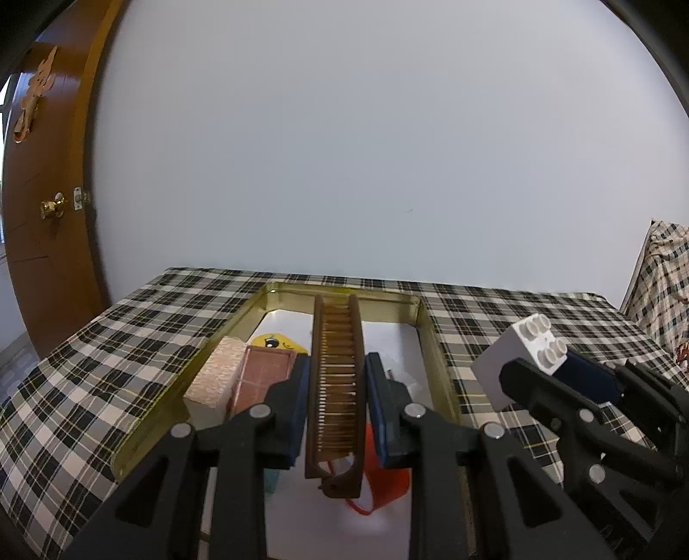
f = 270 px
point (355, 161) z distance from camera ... 408 millimetres
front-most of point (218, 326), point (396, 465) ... point (396, 465)
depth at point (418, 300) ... 297 millimetres
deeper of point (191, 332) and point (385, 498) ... point (191, 332)
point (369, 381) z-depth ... 100 millimetres
